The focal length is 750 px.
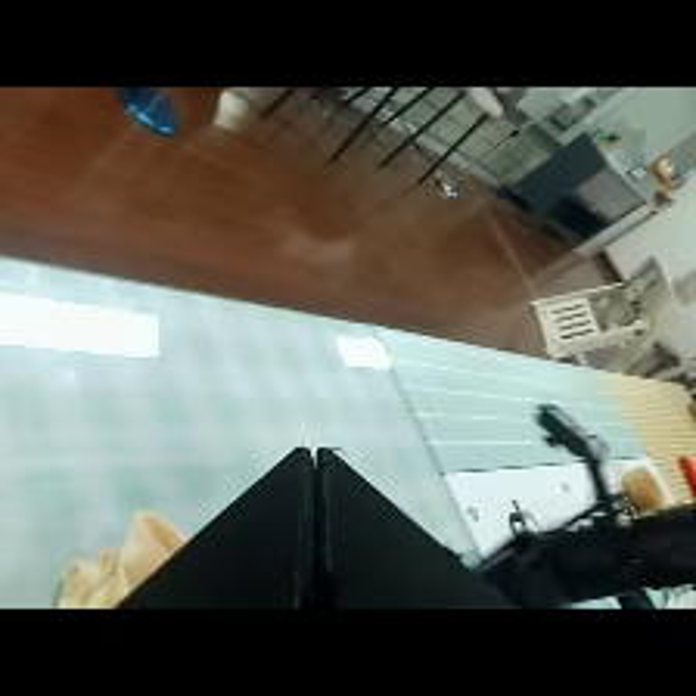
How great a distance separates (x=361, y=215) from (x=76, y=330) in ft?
10.13

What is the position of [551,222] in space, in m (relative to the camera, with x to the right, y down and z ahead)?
(1.814, -1.101, 5.945)

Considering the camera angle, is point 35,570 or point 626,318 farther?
point 626,318

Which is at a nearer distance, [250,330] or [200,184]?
[250,330]

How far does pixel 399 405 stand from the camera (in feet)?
3.57

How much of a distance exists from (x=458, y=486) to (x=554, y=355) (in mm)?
3772

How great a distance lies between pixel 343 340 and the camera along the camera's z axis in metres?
1.07

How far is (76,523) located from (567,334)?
14.394 feet

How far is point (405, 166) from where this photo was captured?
15.083 feet

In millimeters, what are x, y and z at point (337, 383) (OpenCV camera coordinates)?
(18, 32, 993)

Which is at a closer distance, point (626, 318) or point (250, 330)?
point (250, 330)

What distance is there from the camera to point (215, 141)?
2.98 m

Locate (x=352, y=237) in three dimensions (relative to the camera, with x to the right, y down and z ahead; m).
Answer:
(0.133, -0.567, 3.456)

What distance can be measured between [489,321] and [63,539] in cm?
381.6

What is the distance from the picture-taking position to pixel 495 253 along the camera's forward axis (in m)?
4.98

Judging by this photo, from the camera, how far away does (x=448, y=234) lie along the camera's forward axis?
4512mm

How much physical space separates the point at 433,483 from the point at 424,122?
3882 mm

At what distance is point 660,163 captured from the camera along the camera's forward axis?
5.85 metres

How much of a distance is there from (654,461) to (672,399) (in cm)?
70.7

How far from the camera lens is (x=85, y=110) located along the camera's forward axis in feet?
8.03

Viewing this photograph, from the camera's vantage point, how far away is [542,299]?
4.95 m

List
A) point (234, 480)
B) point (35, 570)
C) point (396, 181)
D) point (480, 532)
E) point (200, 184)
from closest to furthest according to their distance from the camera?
point (35, 570) → point (234, 480) → point (480, 532) → point (200, 184) → point (396, 181)

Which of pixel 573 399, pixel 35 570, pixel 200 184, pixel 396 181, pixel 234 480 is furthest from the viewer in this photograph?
pixel 396 181
